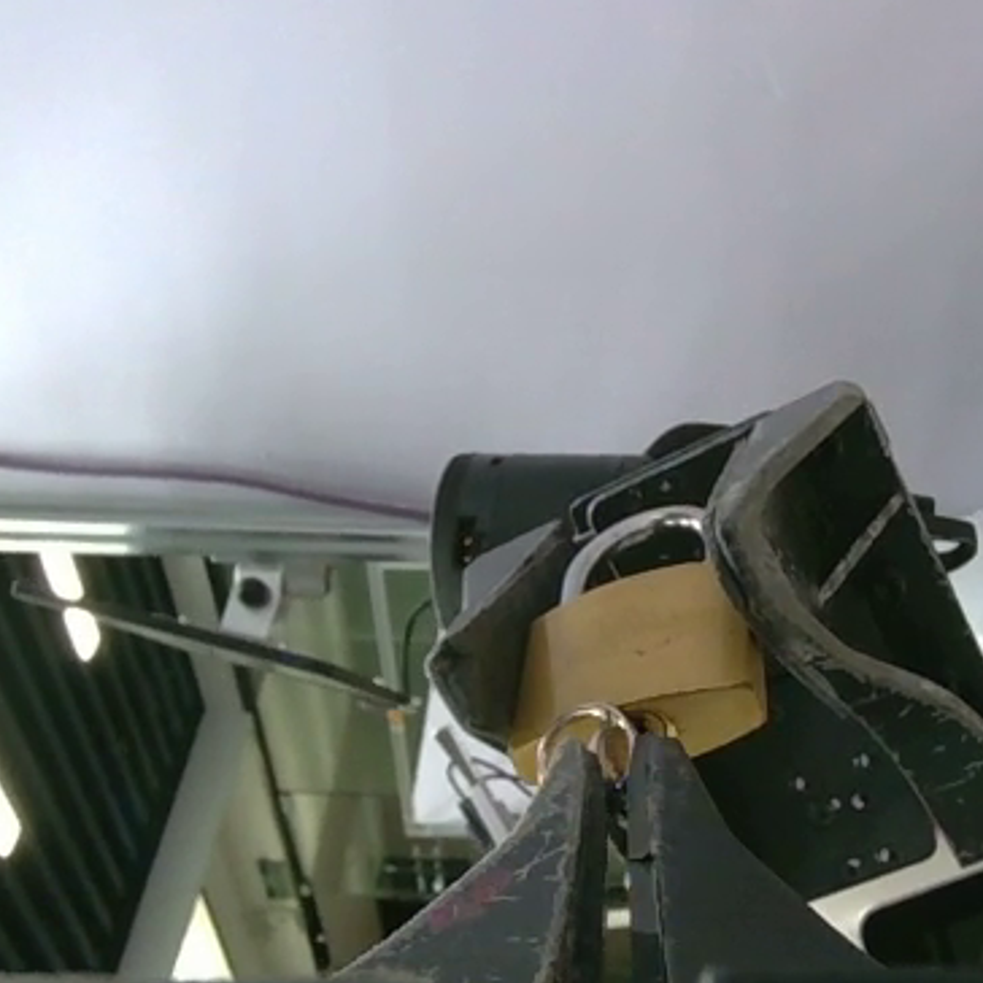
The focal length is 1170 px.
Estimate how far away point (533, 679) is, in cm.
17.0
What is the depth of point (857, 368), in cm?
78.5
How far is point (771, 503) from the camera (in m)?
0.18
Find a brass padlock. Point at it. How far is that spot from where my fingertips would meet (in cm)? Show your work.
Where the fingertips would meet: pixel (633, 750), depth ~ 14.9 cm
Brass padlock: pixel (644, 646), depth ~ 16.5 cm
Ahead = object depth - fingertip depth = 16.5 - 14.9 = 1.6 cm
Right of the fingertips ~ 0.1 cm
Down from the fingertips ~ -1.2 cm
Straight-line distance = sqrt(ahead**2 + right**2 + down**2) = sqrt(1.6**2 + 0.1**2 + (-1.2)**2) = 2.0 cm
